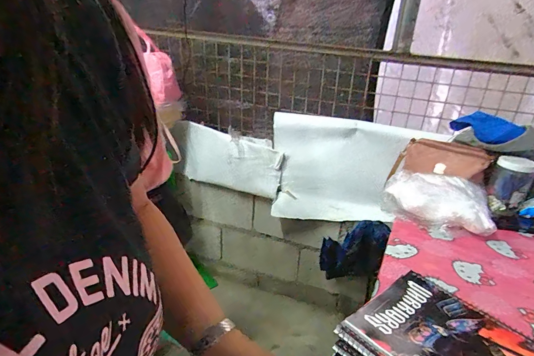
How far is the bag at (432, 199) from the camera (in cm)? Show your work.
Edges: (383, 194), (490, 210)
Real size ≈ 29.9 cm
Size in pixels = sqrt((490 - 383)^2 + (210 - 194)^2) = 108 px
Focal length ≈ 320 px
Distance = focal length * real size / size in pixels = 320 * 29.9 / 108 = 88.6 cm
